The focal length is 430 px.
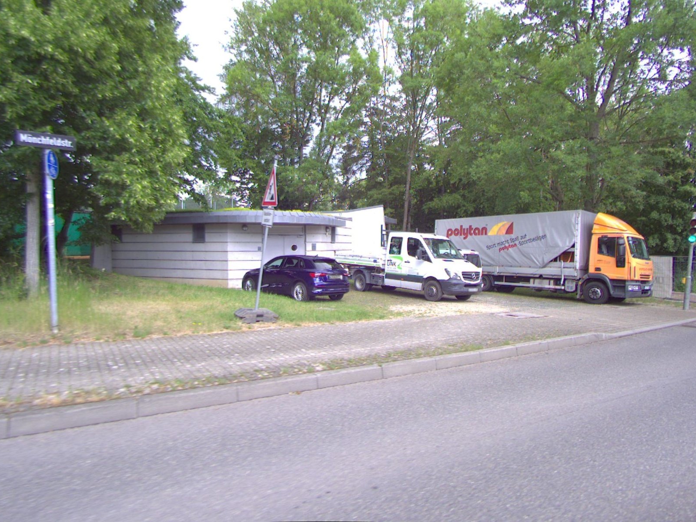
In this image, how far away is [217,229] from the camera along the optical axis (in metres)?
17.5

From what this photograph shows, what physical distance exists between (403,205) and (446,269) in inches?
934

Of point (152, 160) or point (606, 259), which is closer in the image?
point (152, 160)

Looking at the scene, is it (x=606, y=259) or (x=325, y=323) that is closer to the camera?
(x=325, y=323)

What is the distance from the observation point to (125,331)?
21.8ft

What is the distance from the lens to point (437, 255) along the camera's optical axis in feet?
48.7

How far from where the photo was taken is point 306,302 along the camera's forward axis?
1129 centimetres

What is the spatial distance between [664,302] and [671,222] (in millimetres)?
13134

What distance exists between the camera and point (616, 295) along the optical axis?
719 inches

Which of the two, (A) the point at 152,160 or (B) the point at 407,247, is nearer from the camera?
(A) the point at 152,160

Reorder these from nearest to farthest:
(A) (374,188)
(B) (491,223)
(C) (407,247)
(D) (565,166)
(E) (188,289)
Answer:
(E) (188,289) < (C) (407,247) < (D) (565,166) < (B) (491,223) < (A) (374,188)

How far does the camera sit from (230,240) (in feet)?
57.2

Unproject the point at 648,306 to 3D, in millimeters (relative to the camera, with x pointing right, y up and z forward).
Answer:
(10394, -1535, 15397)

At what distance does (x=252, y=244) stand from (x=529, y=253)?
11791mm

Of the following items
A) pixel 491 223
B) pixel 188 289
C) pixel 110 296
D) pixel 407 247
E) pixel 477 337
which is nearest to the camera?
pixel 477 337

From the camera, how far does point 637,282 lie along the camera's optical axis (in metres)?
16.3

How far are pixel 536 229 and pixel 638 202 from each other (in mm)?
12861

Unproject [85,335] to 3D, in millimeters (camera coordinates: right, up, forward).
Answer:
(-3972, -1081, 6282)

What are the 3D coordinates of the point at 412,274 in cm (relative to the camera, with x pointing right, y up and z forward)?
(226, -46, 1544)

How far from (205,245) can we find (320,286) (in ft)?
23.6

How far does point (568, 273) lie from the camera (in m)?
17.6

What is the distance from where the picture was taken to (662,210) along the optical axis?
85.1 feet

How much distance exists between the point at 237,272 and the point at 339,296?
5.53 metres
